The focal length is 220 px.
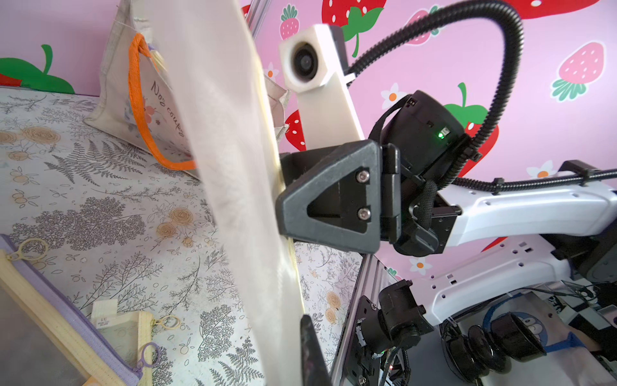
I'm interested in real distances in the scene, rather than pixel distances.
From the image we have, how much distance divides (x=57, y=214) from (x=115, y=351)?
0.20m

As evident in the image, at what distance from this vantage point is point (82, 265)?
27.2cm

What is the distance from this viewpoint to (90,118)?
416mm

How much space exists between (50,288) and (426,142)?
0.42 meters

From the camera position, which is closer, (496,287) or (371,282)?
(496,287)

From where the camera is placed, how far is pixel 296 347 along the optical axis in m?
0.07

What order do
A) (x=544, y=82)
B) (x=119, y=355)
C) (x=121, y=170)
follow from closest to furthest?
1. (x=119, y=355)
2. (x=121, y=170)
3. (x=544, y=82)

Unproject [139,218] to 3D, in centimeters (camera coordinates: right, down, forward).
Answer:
(-26.4, 2.7, 35.2)

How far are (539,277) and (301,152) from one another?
382mm

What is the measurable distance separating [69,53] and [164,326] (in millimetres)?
520

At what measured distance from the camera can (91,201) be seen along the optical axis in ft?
1.08

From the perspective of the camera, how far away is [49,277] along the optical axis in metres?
0.25

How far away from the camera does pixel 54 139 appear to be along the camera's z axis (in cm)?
36.0

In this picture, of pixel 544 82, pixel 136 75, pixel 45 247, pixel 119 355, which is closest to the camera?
pixel 119 355

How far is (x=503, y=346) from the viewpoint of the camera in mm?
441

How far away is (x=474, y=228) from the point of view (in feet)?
0.77

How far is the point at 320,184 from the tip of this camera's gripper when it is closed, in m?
0.06

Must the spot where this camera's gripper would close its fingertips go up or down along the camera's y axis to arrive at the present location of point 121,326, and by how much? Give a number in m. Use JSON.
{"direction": "down", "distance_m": 0.086}

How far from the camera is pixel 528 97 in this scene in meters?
0.45

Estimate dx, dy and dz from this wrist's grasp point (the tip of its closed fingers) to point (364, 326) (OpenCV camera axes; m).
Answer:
(0.125, 0.182, 0.331)

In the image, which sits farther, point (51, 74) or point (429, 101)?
point (51, 74)

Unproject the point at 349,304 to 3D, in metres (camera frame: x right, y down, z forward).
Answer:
(0.110, 0.223, 0.491)

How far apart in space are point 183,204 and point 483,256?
1.743ft

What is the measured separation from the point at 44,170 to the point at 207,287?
0.29m

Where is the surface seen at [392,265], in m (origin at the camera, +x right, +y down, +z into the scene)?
(0.290, 0.194, 0.686)

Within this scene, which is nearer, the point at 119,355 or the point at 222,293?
the point at 119,355

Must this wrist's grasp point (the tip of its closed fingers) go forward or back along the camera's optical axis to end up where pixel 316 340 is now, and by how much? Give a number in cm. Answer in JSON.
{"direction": "back", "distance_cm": 1.8}
